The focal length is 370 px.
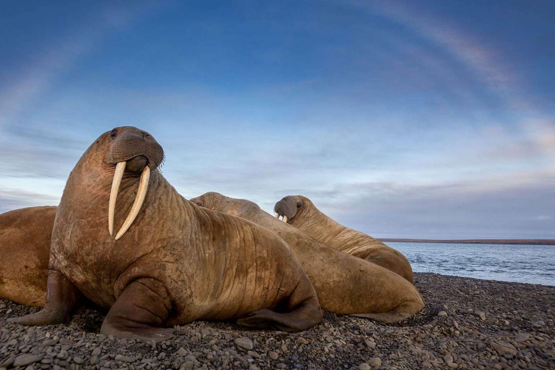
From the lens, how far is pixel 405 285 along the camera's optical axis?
530 cm

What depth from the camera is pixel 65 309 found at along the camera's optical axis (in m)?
3.12

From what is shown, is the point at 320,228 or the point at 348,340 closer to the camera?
the point at 348,340

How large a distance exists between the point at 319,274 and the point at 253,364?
2393 mm

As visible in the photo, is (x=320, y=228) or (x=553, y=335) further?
(x=320, y=228)

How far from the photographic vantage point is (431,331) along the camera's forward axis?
4038 millimetres

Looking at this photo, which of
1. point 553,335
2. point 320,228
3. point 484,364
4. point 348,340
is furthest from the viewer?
point 320,228

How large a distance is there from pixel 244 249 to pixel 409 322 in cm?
225

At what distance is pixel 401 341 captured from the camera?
3.62m

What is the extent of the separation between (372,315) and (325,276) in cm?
73

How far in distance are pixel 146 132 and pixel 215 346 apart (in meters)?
2.02

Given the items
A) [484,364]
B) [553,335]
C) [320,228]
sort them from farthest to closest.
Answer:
[320,228] → [553,335] → [484,364]

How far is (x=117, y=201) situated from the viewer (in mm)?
3351

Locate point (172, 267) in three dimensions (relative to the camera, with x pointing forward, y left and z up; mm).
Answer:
(3301, 941, -740)

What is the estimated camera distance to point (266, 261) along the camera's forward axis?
4.13 m

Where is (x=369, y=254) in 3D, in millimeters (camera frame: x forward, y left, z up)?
(6763, -1624, -1249)

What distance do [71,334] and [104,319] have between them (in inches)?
14.9

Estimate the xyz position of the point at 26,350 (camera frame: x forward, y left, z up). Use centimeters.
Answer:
(214, 149, -98)

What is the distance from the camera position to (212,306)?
12.0ft

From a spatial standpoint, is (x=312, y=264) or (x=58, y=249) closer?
(x=58, y=249)

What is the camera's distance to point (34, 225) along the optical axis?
395cm

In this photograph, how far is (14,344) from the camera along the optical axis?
2.25 meters

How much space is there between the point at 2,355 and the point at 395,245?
6551 centimetres
